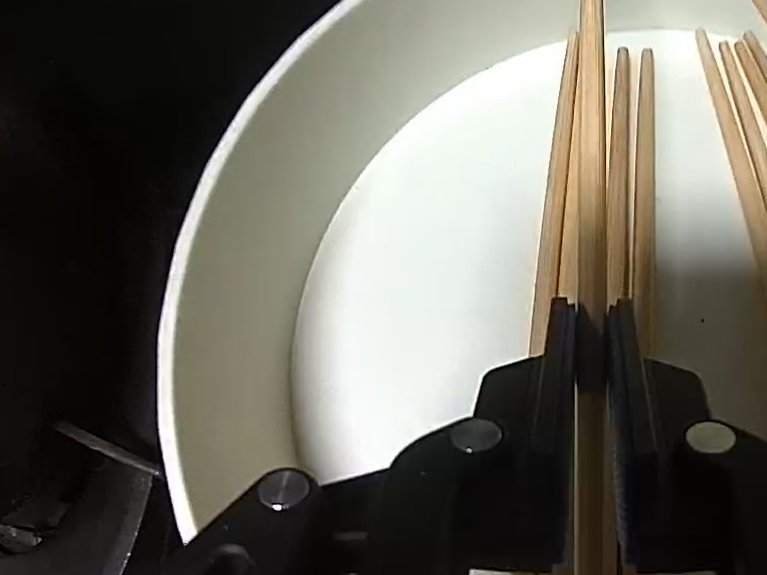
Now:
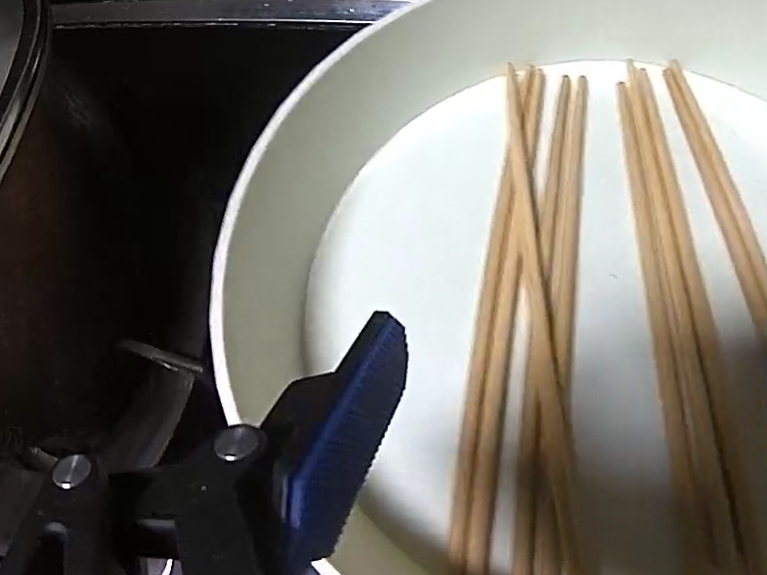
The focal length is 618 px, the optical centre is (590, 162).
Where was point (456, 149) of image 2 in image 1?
[488, 140]
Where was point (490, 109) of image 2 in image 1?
[529, 87]
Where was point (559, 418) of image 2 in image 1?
hidden
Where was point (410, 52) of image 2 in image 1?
[431, 13]
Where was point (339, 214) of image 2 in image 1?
[335, 230]
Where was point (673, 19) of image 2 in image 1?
out of view
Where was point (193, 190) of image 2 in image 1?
[153, 191]
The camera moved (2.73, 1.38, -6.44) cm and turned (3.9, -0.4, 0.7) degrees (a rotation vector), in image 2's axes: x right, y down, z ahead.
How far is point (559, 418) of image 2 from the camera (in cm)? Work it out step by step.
Match in image 1: hidden, so can't triangulate
Depth by eye ~ 20.9 cm
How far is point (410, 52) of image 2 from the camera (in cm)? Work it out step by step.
Match in image 1: (431, 13)
Lens distortion: small
With the camera's turn undone = (431, 13) rotated by (-3.9, 0.4, -0.7) degrees = (436, 59)
Shift in x = 436 - 410 = 26 px
Pixels from centre = 436 - 590 = -154 px
Depth = (focal length * move right - pixels from centre * move ahead) / shift = (618 * 2.73 - (-154) * (-6.44)) / 26 = (1687.14 - 991.76) / 26 = 695.38 / 26 = 26.7 cm
